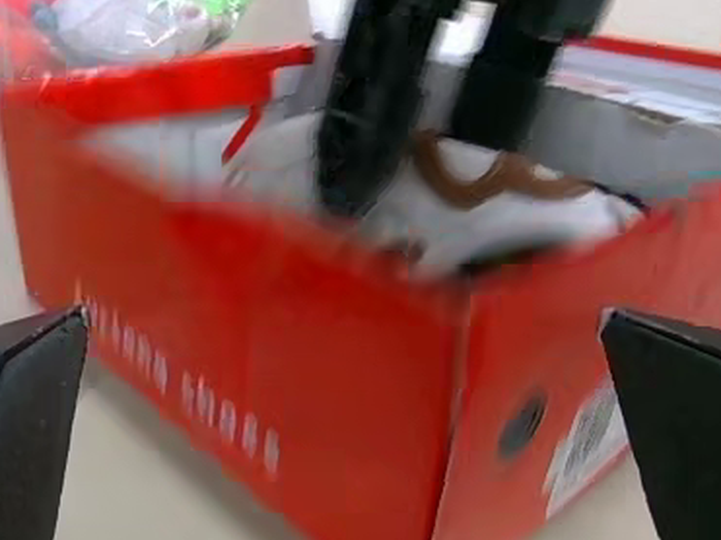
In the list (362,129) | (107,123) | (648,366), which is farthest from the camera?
(107,123)

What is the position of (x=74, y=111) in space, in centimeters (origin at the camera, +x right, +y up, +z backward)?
(-10.5, 5.8, -27.3)

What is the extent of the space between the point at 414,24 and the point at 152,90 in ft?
0.44

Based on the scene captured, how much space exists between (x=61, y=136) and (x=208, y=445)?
9.8cm

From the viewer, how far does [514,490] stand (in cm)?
17.7

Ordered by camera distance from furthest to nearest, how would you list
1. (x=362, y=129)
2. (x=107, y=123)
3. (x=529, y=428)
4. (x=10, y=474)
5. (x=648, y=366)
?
(x=107, y=123) → (x=362, y=129) → (x=529, y=428) → (x=648, y=366) → (x=10, y=474)

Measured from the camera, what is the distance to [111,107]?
11.12 inches

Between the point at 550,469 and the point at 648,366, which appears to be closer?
the point at 648,366

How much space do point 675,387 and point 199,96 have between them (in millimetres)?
248

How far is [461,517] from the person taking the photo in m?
0.16

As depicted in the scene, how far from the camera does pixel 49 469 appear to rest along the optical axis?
0.08 meters

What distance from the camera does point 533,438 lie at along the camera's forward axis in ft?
0.56

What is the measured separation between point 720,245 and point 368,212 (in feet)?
0.34

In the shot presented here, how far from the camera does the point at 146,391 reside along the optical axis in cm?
22.9

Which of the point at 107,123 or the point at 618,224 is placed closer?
the point at 618,224

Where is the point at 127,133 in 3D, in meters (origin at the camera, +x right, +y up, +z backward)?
(-0.089, 0.052, -0.287)

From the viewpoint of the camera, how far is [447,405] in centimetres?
14.1

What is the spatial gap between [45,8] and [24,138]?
313 millimetres

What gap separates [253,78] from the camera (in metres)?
0.31

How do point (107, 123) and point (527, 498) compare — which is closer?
point (527, 498)

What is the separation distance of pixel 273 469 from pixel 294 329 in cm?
5.1

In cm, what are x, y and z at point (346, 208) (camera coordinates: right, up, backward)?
(-0.5, 1.8, -22.4)

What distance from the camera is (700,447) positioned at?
3.30 inches
